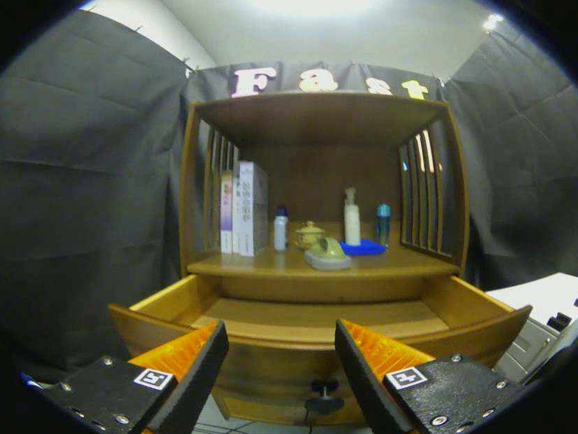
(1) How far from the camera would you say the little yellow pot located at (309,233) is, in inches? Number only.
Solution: 23.6
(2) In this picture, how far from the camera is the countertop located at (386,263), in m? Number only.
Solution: 0.432
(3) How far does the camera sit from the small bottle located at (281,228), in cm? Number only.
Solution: 60.0
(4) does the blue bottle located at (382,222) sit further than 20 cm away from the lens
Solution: yes
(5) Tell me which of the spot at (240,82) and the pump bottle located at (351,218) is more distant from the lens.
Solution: spot at (240,82)
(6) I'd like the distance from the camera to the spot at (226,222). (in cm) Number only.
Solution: 57.1
